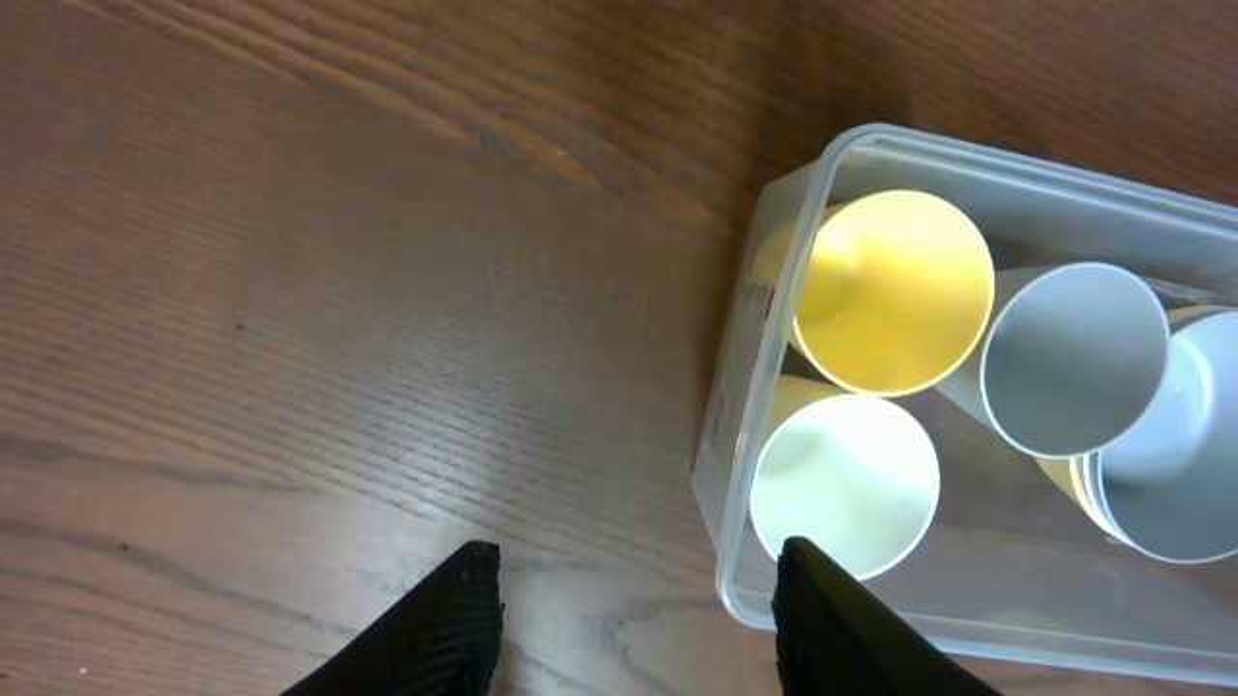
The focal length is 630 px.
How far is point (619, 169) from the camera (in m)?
0.294
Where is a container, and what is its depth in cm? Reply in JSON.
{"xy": [1016, 588], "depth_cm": 36.2}
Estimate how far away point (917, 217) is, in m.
0.232
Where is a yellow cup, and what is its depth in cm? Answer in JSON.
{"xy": [896, 302], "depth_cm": 27.5}
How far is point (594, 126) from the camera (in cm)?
28.9
